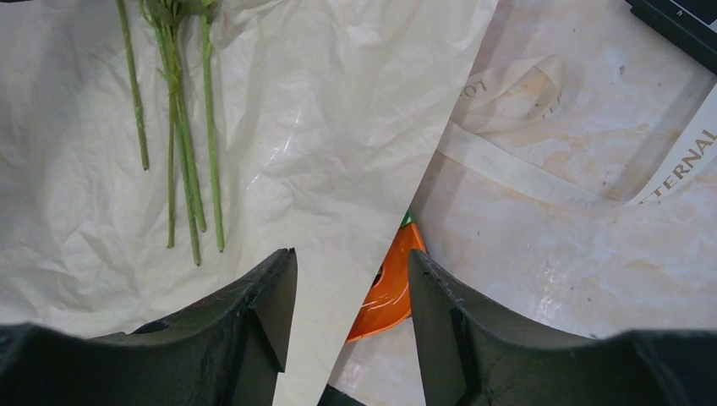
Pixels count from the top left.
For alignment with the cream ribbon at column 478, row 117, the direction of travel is right.
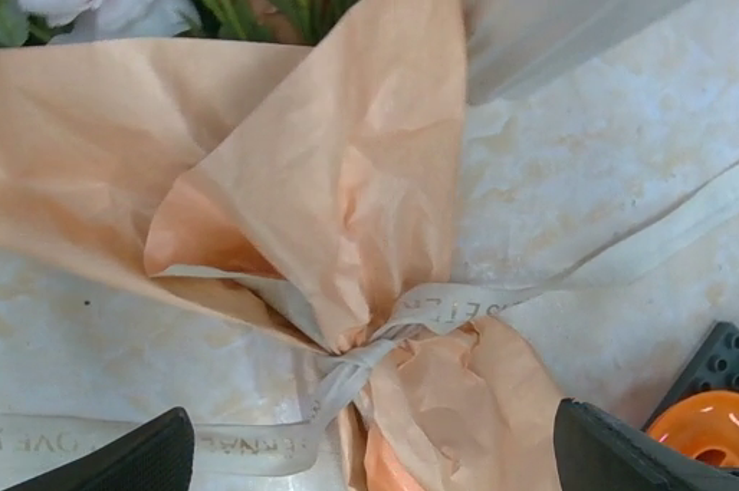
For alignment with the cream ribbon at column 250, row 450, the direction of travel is left.
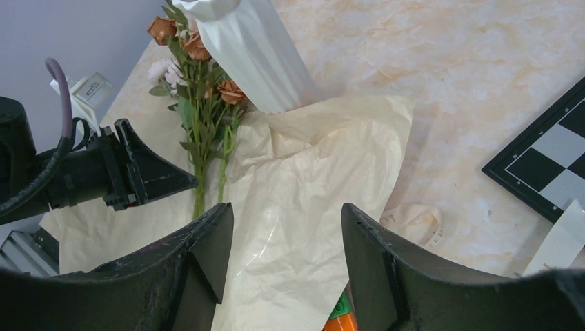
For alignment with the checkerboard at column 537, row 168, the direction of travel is right.
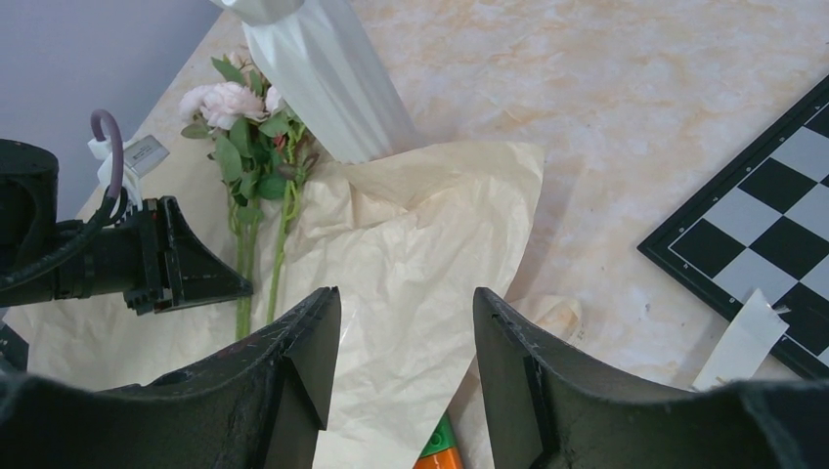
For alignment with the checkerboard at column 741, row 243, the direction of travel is right.
